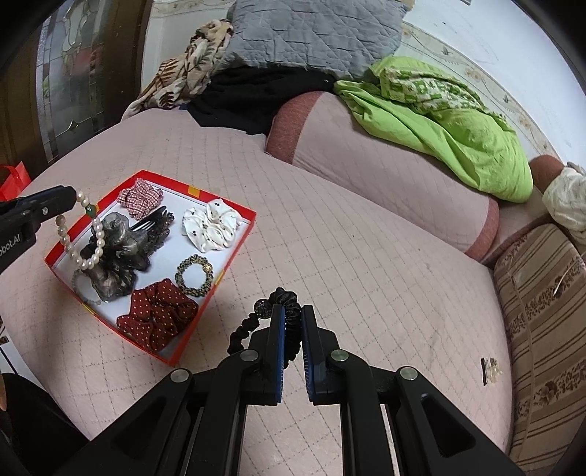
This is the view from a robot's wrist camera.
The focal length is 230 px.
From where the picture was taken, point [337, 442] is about 194 millimetres away.
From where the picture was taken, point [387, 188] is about 555 millimetres away.
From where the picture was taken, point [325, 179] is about 570 millimetres away.
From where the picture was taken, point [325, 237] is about 416 millimetres away.
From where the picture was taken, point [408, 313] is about 353 millimetres away.
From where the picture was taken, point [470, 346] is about 331 millimetres away.
